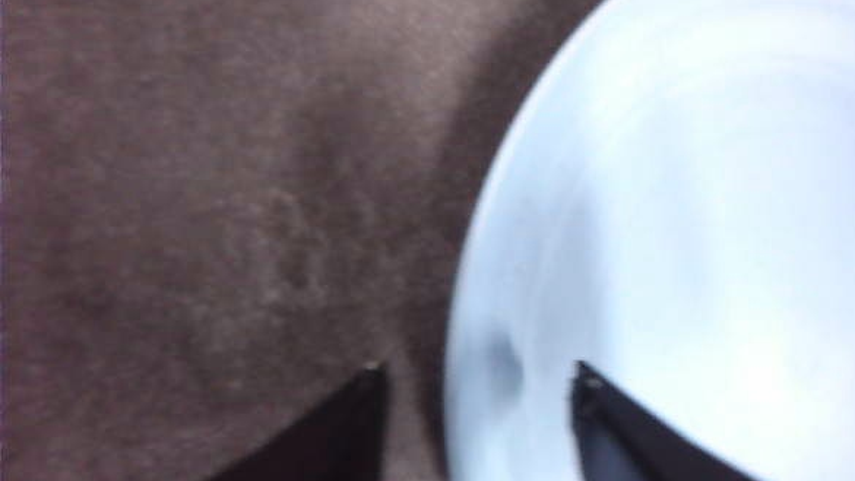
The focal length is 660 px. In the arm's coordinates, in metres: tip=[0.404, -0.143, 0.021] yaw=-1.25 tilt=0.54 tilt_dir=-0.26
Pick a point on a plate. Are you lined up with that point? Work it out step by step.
Plate: pixel (702, 236)
Spot straight below the gripper: (478, 385)
Offset right in the picture ~ 0.059 m
Offset up in the picture ~ 0.032 m
Picture right, in the arm's axes = (cos(yaw), sin(yaw)) = (cos(-1.25), sin(-1.25)) = (0.315, -0.949)
Picture up, in the arm's axes = (-sin(yaw), cos(yaw)) = (0.949, 0.315)
Move = offset right * picture right + offset up * picture up = 0.059 * (0.315, -0.949) + 0.032 * (0.949, 0.315) = (0.049, -0.046) m
Target = tip + move = (0.404, -0.143) + (0.049, -0.046) = (0.453, -0.189) m
Distance to move = sqrt(0.049**2 + (-0.046)**2) = 0.067 m
Lined up (within 0.02 m)? 0.067 >= 0.02, so no
